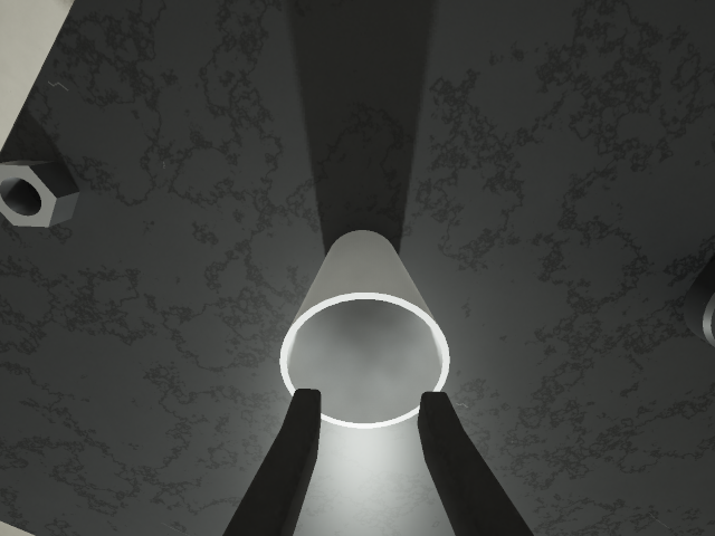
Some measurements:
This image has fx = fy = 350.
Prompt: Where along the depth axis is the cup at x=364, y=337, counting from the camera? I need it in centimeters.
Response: Around 22.4 centimeters.

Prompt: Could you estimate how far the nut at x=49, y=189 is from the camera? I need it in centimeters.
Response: Estimated at 21.9 centimeters.

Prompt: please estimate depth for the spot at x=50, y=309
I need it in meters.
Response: Approximately 0.277 meters.

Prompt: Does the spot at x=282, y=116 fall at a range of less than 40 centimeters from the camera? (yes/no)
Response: Yes.

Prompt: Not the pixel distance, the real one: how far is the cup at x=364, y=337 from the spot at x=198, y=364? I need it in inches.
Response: approx 6.4 inches

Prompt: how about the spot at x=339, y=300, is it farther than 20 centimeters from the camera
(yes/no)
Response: No.

